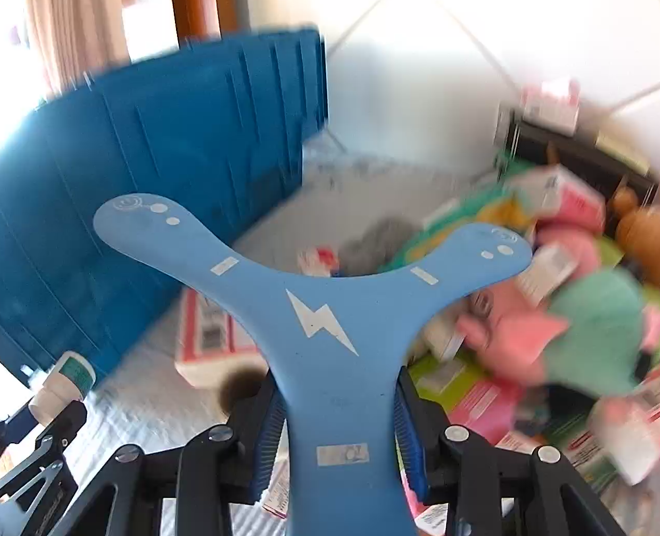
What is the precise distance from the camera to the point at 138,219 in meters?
0.13

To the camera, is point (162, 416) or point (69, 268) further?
point (162, 416)

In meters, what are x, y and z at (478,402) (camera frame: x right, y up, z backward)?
(0.112, -0.099, -0.204)

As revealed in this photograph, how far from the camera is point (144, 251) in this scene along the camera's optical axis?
4.69 inches

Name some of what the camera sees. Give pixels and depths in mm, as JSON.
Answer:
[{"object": "blue boomerang", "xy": [331, 315], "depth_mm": 121}]

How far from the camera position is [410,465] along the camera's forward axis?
0.236 ft

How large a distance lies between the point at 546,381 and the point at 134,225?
304mm

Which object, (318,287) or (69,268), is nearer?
(318,287)

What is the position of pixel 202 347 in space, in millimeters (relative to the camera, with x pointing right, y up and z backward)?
(-120, -73, -275)

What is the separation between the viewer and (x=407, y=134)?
63.9 centimetres

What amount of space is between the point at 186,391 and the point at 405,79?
65.8cm

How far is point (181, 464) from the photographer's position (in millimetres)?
59

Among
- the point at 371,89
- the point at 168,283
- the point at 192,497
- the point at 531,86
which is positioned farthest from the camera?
the point at 371,89

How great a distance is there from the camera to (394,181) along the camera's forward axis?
0.61 meters

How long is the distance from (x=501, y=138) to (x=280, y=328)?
60.6cm

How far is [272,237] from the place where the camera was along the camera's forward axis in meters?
0.48

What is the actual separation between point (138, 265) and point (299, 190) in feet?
1.24

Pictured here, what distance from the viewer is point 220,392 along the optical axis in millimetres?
194
